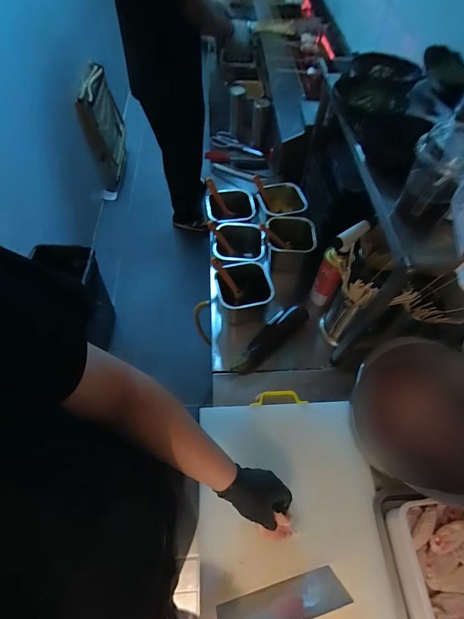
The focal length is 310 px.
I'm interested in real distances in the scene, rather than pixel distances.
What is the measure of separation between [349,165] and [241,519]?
0.793 m

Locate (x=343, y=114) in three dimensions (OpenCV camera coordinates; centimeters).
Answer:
(23.1, -39.6, 66.4)

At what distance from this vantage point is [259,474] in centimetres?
51.1

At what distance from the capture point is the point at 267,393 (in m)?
0.684

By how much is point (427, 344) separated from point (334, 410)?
0.726ft

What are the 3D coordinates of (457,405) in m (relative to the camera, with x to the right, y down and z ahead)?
(0.399, 0.173, 0.525)

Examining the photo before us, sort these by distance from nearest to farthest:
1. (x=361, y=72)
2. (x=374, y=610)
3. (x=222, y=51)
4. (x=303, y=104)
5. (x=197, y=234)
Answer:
1. (x=374, y=610)
2. (x=361, y=72)
3. (x=303, y=104)
4. (x=222, y=51)
5. (x=197, y=234)

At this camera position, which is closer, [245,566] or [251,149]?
[245,566]

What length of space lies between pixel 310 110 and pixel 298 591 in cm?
113.2

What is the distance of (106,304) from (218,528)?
1.133 meters

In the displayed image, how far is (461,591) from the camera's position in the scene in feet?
1.566

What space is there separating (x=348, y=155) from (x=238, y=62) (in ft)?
3.069

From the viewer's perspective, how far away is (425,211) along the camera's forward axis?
17.69 inches

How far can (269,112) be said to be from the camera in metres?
1.115

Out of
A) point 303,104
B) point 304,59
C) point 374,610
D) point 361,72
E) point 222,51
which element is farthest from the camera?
point 222,51

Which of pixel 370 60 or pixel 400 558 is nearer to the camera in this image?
pixel 400 558

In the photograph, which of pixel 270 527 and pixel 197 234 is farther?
pixel 197 234

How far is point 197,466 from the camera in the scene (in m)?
0.442

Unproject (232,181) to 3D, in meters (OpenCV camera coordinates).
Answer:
(0.004, -0.437, 1.107)

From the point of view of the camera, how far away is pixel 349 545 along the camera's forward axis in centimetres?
51.0

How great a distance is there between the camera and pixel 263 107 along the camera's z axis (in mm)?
1096

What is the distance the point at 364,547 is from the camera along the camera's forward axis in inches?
19.95

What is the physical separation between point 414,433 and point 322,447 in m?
0.169
